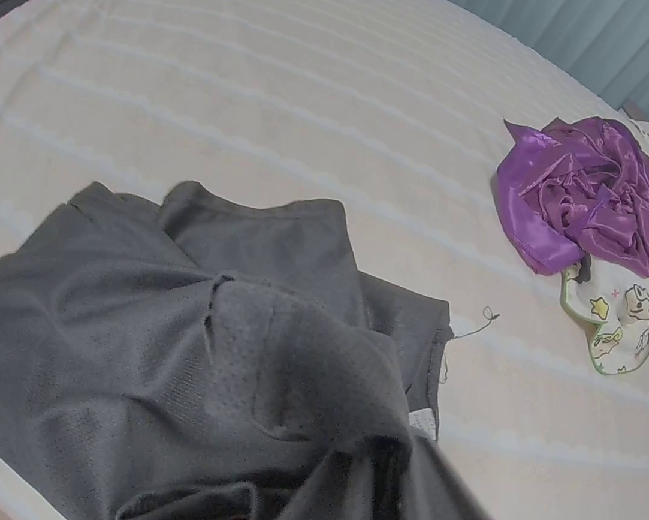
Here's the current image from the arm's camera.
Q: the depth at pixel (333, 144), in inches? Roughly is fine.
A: 11 inches
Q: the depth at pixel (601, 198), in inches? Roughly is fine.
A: 9 inches
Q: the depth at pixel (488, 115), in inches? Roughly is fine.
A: 16 inches
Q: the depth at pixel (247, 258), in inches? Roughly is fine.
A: 8 inches
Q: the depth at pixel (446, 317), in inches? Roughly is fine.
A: 8 inches
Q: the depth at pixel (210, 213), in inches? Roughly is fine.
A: 8 inches
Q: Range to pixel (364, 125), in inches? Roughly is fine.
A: 13 inches
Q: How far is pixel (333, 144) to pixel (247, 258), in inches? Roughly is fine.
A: 6 inches
